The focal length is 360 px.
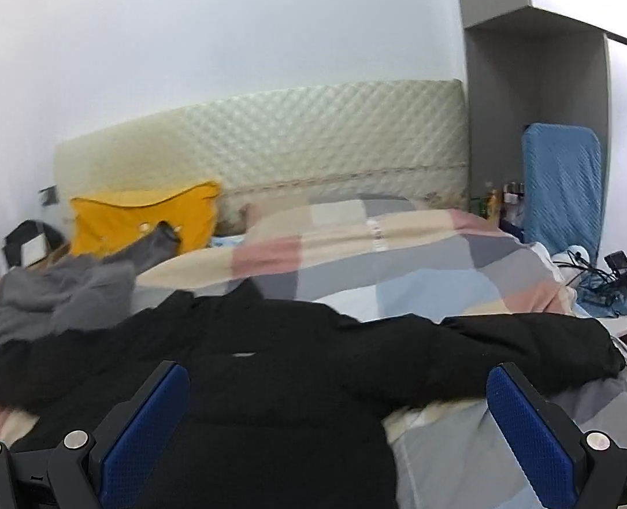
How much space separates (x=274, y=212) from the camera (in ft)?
3.88

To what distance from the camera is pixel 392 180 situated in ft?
4.29

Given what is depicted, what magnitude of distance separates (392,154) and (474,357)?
38.64 inches

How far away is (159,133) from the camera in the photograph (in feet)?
4.02

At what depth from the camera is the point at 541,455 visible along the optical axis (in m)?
0.07

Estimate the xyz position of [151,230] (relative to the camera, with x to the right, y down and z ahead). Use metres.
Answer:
(-0.580, -0.088, 1.179)

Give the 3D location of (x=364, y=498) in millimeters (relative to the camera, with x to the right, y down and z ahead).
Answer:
(49, 253, 303)

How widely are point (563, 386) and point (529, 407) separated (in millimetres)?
457

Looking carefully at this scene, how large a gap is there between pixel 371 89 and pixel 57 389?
129.7 cm

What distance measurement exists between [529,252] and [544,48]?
1006mm

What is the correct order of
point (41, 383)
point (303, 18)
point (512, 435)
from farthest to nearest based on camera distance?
point (303, 18) → point (41, 383) → point (512, 435)

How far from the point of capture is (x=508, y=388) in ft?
0.30

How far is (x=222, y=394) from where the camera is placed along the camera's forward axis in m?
0.46

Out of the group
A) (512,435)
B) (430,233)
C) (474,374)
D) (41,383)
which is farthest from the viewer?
(430,233)

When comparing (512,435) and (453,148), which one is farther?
(453,148)

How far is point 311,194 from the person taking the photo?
1294 millimetres

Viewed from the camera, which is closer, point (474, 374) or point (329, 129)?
point (474, 374)

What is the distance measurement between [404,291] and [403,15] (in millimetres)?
1140

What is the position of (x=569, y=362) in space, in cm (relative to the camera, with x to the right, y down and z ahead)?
(36.5, 15.5, 39.5)

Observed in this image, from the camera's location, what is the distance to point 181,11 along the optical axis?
113.0 cm

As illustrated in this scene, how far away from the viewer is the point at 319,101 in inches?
47.76

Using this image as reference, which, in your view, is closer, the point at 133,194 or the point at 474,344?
the point at 474,344

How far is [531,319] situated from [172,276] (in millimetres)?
836
